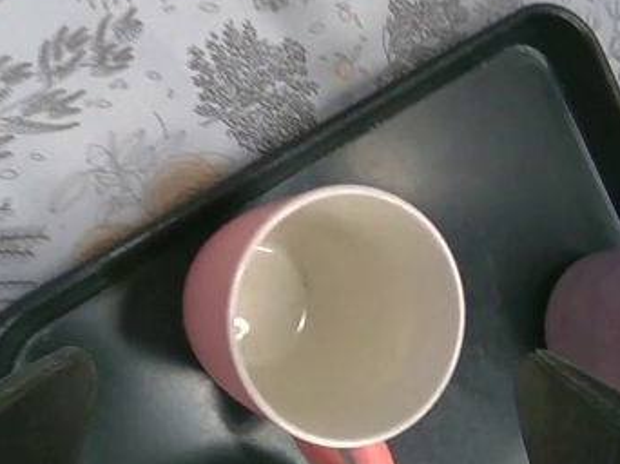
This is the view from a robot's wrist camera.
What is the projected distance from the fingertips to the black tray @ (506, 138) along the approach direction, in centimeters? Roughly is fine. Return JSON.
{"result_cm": 21}

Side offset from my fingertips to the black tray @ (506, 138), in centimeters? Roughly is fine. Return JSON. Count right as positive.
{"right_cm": 10}

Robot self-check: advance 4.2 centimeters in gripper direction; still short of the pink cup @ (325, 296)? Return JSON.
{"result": true}

